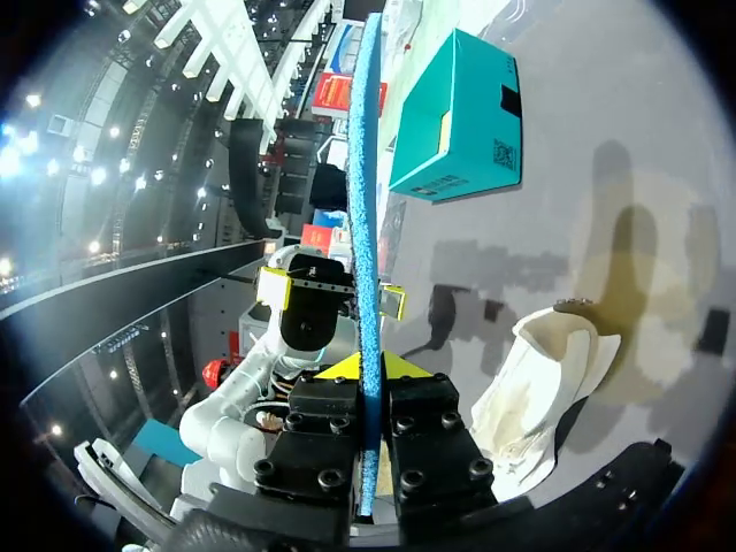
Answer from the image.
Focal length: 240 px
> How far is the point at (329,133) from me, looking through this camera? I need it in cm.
666.8
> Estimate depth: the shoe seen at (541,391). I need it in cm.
14.6
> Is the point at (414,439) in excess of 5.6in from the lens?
nope
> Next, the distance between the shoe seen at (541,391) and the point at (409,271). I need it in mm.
651
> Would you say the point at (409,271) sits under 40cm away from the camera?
nope
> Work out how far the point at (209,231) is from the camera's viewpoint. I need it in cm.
613.5
